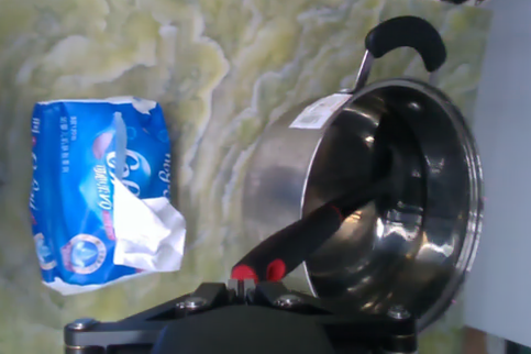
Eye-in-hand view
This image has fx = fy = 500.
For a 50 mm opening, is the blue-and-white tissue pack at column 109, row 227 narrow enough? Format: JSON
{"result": false}
